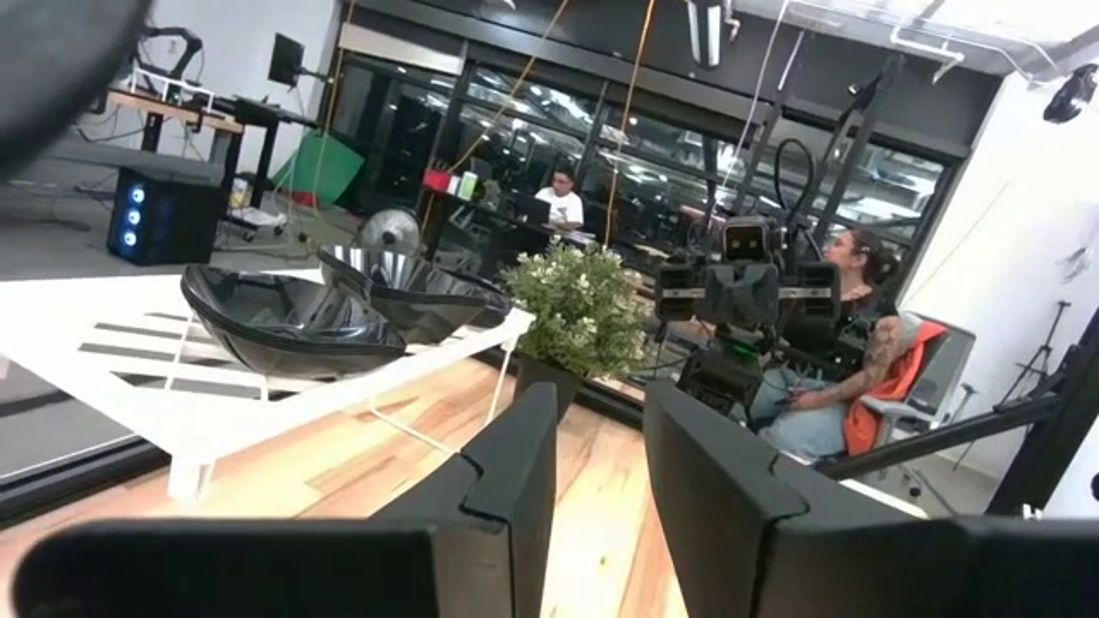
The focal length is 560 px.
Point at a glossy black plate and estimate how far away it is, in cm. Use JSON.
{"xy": [430, 302], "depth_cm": 34.0}
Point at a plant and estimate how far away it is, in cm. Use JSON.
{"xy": [570, 285], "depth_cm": 62.4}
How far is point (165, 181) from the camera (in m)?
2.896
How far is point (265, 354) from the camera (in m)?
0.238
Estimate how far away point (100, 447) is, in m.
0.370
